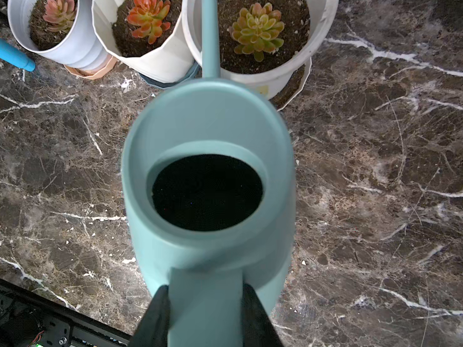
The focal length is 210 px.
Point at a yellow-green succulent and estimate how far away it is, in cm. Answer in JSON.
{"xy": [257, 32], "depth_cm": 25.6}
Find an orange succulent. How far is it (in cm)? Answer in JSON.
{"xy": [148, 15], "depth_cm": 30.0}
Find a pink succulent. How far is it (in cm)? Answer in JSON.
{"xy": [59, 12], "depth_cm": 33.7}
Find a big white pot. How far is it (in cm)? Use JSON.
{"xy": [324, 16], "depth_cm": 21.6}
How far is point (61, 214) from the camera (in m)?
0.460
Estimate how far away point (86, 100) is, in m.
0.445
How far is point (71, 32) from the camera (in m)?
0.310
